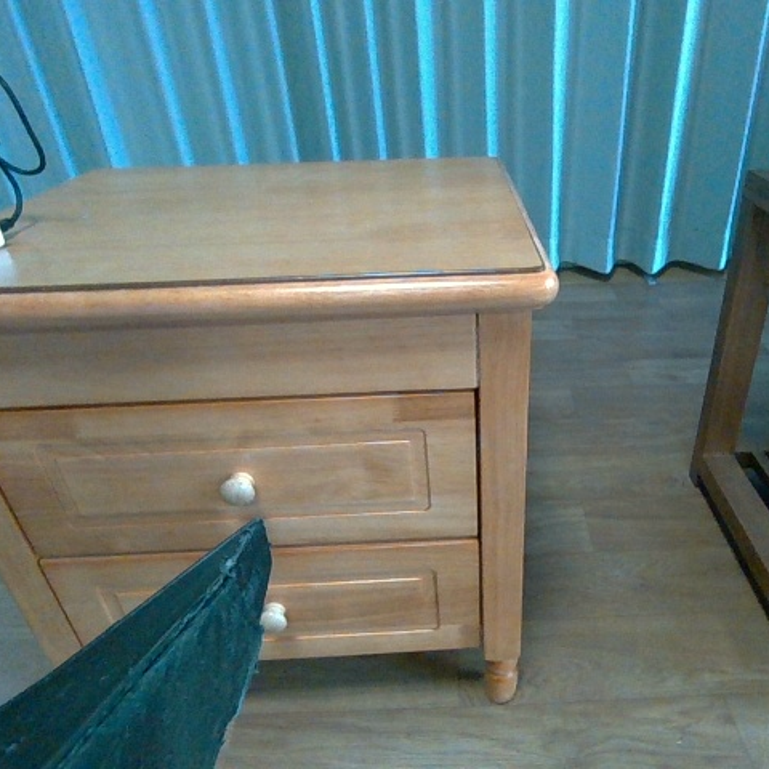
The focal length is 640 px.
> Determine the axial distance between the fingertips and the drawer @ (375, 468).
roughly 32.7 cm
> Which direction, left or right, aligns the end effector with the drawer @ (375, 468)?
left
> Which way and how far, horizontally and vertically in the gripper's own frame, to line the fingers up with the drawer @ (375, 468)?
left 8.4 cm, then down 23.2 cm
